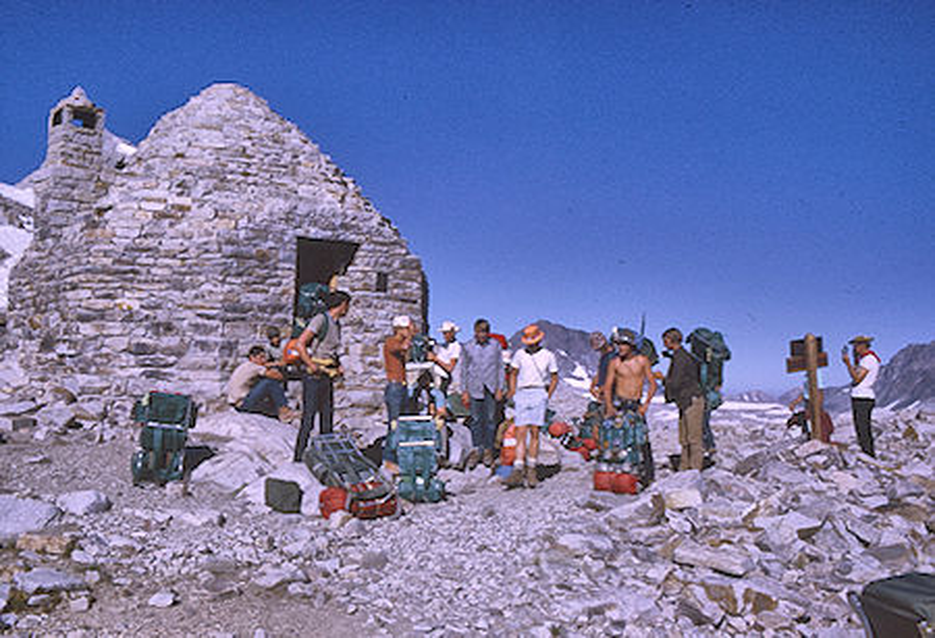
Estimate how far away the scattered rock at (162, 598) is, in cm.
375.1
